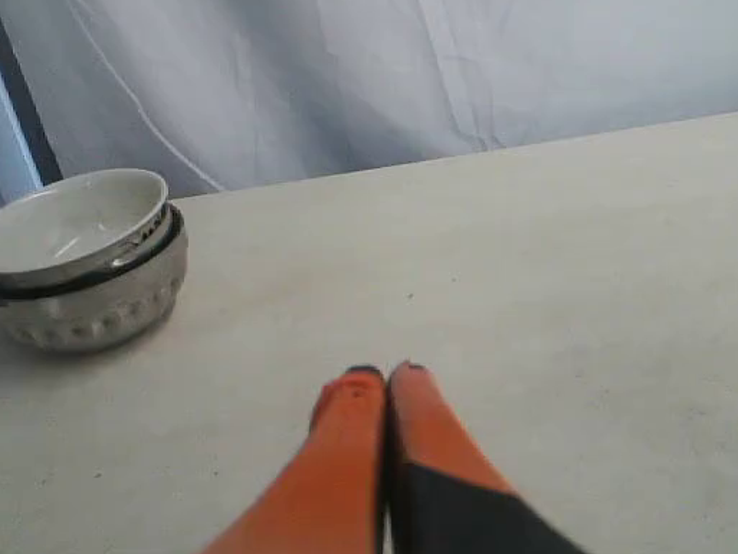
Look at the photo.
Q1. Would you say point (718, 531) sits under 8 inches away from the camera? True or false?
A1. false

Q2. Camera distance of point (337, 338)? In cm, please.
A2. 46.0 centimetres

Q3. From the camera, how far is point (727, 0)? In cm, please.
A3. 68.8 centimetres

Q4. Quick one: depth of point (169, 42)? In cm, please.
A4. 67.3 centimetres

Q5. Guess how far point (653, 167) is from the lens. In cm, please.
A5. 62.5 centimetres

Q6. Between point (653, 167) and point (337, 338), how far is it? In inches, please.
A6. 13.7 inches

